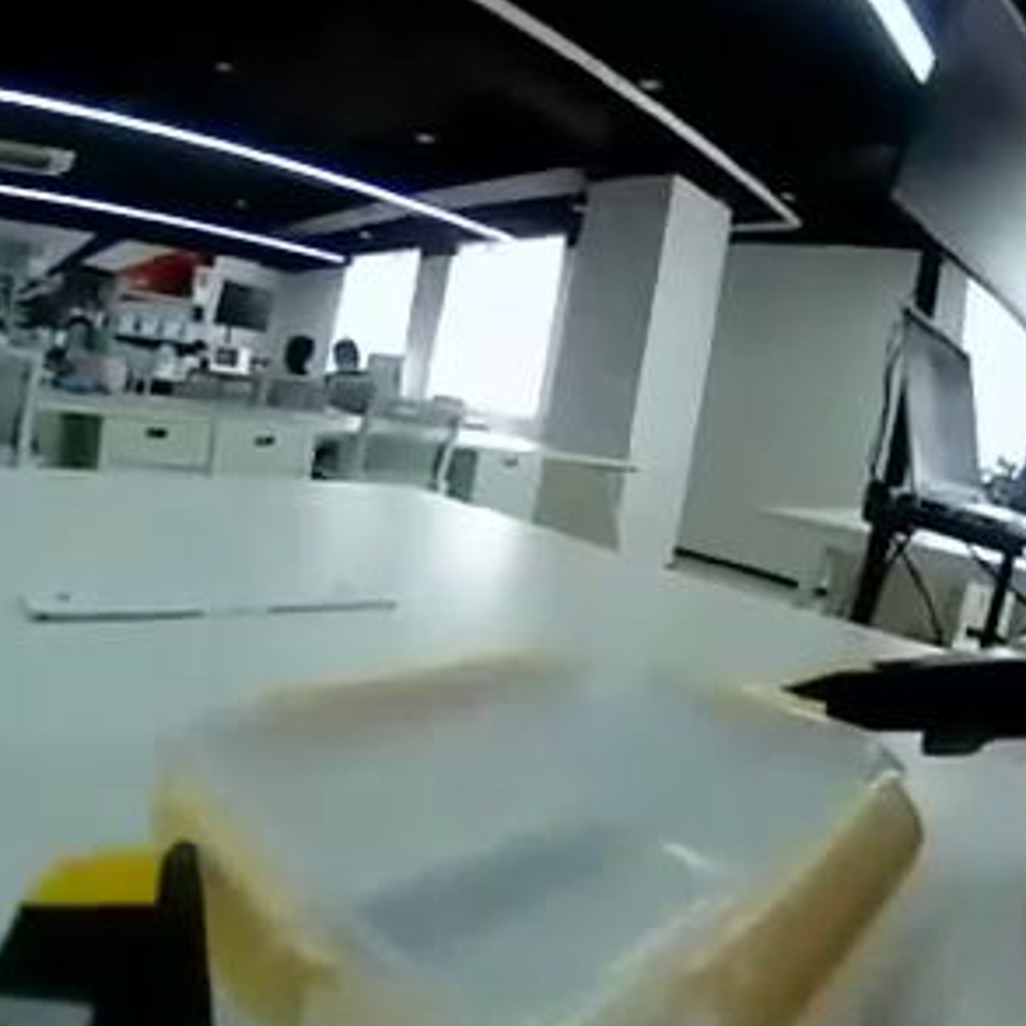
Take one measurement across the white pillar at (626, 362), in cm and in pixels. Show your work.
True size ≈ 103.0 cm
Endpoints: (558, 352), (707, 375)
Apparent size = √((707 − 558)² + (375 − 352)²) = 151 px
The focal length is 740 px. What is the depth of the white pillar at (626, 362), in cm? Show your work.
Distance from the camera = focal length × true size / apparent size = 740 × 103.0 / 151 = 504.8 cm
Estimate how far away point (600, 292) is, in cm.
484.9
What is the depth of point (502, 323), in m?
5.856
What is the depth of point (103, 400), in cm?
219.7
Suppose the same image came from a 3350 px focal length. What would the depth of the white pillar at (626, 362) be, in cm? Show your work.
Distance from the camera = focal length × true size / apparent size = 3350 × 103.0 / 151 = 2285.1 cm
